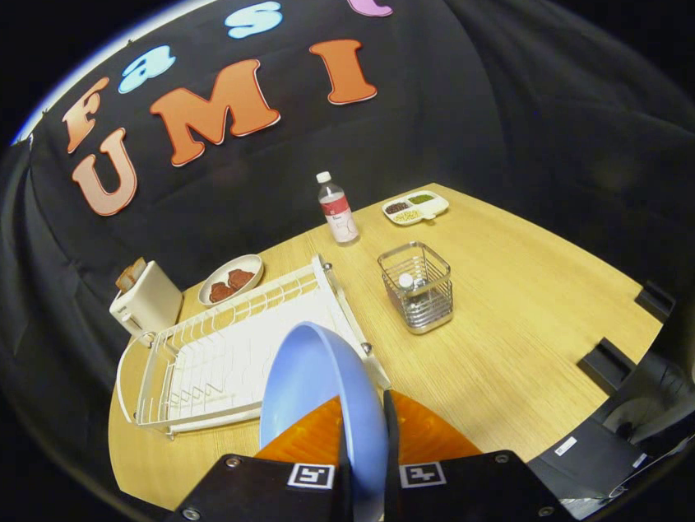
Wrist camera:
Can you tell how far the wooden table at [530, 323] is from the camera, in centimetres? 27.9 cm or so.
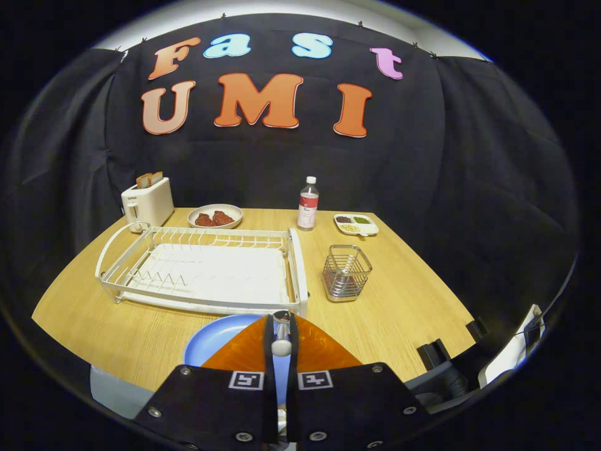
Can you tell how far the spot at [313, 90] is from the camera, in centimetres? 67.0 cm or so.
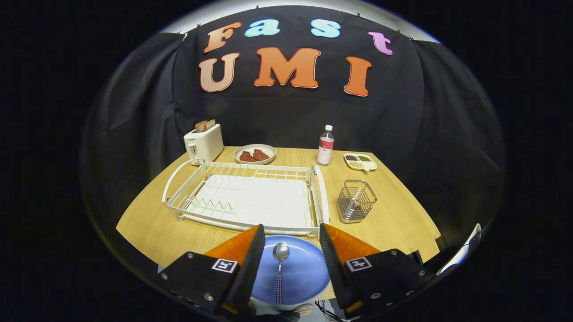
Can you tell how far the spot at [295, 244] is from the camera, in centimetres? 25.8 cm or so.
